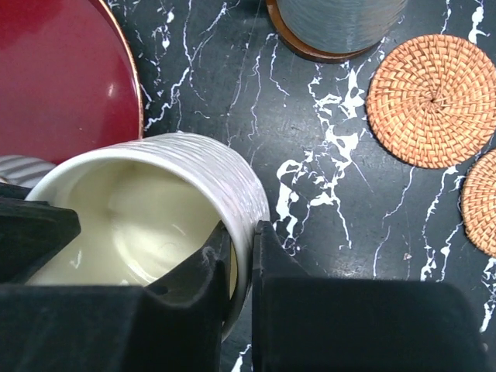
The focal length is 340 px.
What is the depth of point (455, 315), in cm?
3.2
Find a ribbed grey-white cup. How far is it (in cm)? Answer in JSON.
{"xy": [15, 170], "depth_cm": 22.4}
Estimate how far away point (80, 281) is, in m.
0.157
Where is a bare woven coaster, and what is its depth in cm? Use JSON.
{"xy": [435, 94], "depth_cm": 26.9}
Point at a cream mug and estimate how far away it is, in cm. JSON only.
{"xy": [150, 189], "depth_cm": 17.1}
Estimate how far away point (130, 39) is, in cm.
28.4
